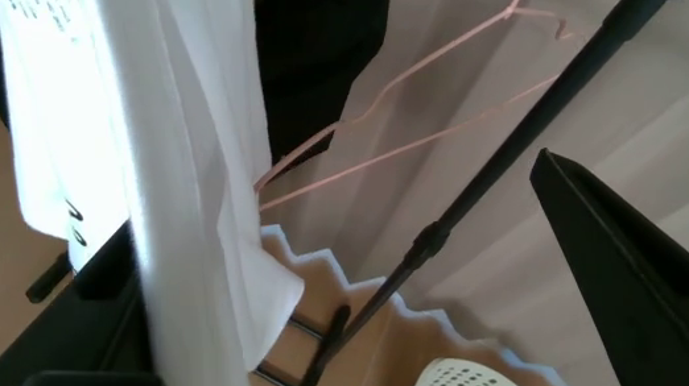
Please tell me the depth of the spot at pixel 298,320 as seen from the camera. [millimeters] Roughly 1260 millimeters from the viewpoint.
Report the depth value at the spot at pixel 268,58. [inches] About 20.6 inches.
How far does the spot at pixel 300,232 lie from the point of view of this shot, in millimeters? That's 1331 millimeters.
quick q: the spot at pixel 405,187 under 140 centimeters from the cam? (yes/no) Yes
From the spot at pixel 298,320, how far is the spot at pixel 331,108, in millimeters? Estimated: 779 millimeters.
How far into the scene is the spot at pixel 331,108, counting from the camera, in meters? The spot at pixel 331,108 sits about 0.675 meters away.
